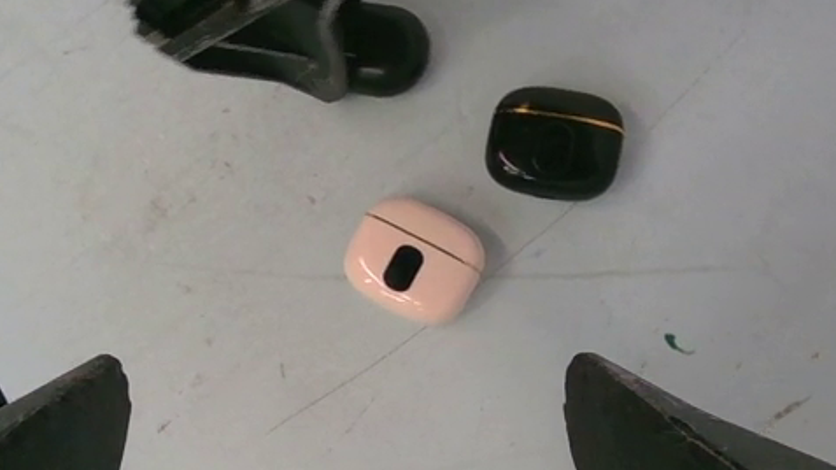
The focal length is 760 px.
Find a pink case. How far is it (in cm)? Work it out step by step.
Pixel: (414, 260)
Opposite edges: (358, 232), (474, 290)
Apparent size = √((474 - 358)² + (290 - 232)²) = 130 px
Physical size ≈ 5.2 cm
Depth = focal length × physical size / apparent size = 760 × 5.2 / 130 = 30.4 cm
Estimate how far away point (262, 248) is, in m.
0.34
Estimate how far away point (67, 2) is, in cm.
37.5
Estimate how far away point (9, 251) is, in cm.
35.7
